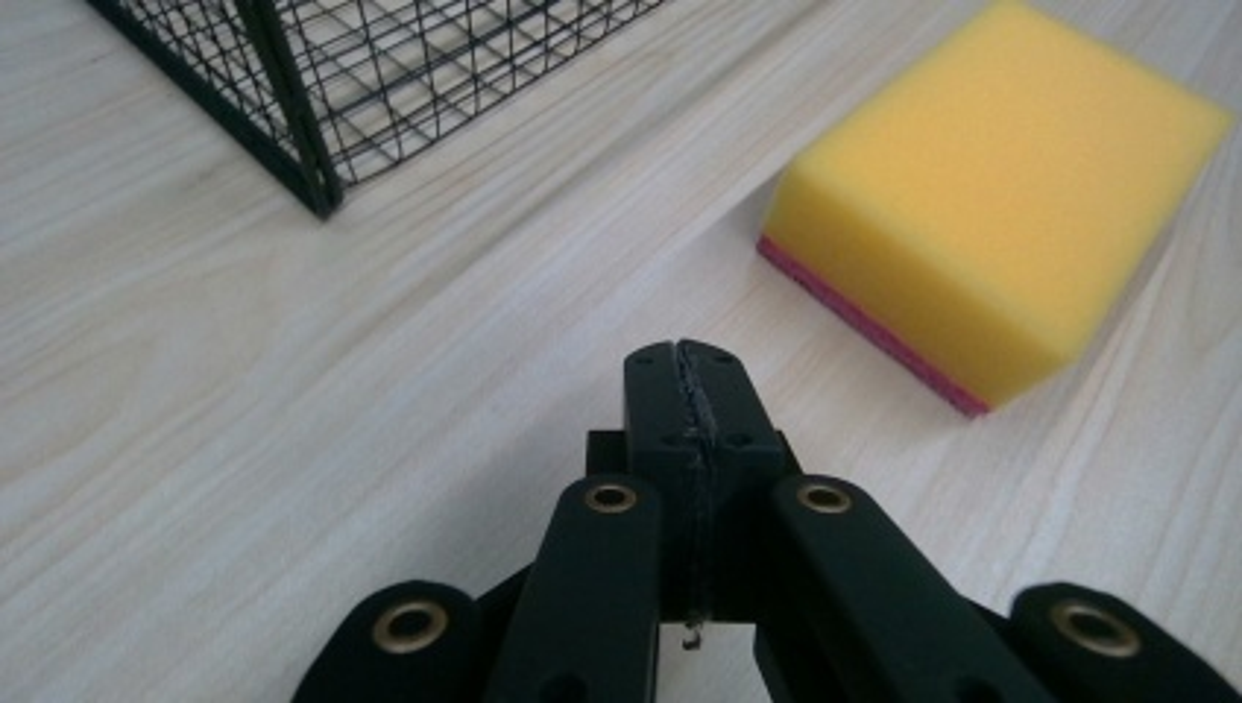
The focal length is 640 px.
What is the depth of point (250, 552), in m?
0.122
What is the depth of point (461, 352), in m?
0.146
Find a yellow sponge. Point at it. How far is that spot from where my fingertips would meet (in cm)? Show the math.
Where the fingertips would meet: at (675, 394), depth ≈ 11.4 cm
Yellow sponge: at (971, 212), depth ≈ 14.0 cm
Forward = object depth - fingertip depth = 14.0 - 11.4 = 2.6 cm
Right of the fingertips ≈ 6.8 cm
Down from the fingertips ≈ -3.8 cm
Total distance = √(forward² + right² + down²) = √(2.6² + 6.8² + (-3.8)²) = 8.2 cm
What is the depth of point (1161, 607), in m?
0.133
